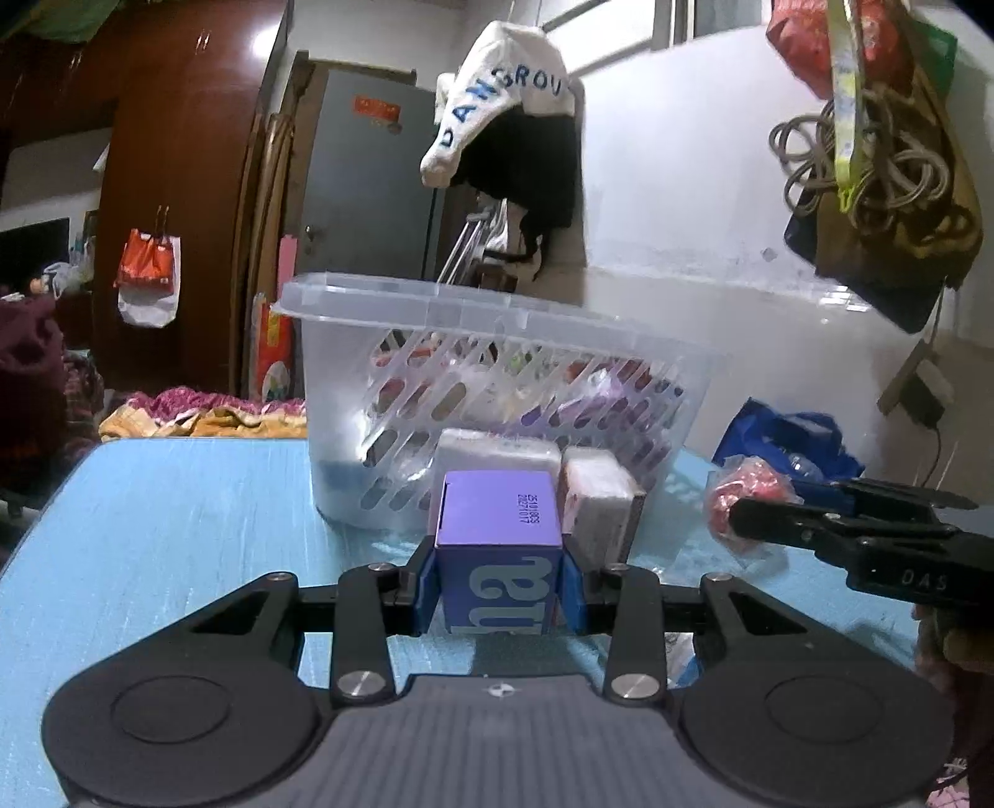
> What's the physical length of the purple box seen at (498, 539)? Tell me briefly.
My estimate is 53 millimeters.
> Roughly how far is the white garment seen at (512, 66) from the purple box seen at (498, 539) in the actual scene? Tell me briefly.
Close to 1428 millimeters.
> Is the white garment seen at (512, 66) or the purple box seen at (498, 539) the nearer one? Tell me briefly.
Should be the purple box.
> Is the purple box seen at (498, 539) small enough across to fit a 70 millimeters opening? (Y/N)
Y.
